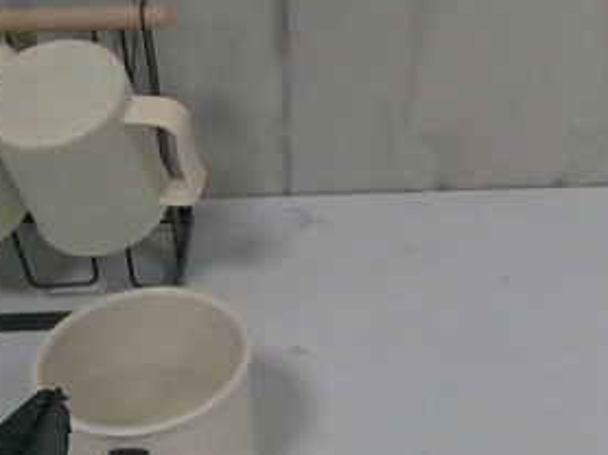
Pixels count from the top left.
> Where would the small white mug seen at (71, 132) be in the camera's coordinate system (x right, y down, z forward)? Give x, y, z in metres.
[-0.120, -0.032, 0.425]
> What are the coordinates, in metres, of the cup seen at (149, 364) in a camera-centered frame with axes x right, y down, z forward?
[-0.084, 0.083, 0.435]
